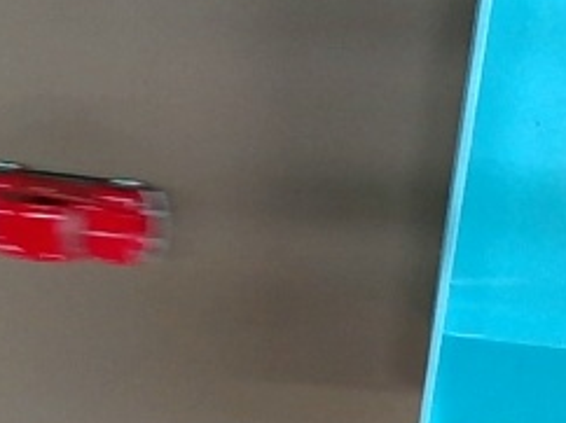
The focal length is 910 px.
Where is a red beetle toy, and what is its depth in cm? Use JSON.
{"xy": [24, 211], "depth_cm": 49.8}
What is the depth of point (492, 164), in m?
0.503
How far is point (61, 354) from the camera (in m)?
0.553
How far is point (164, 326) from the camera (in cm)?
54.4
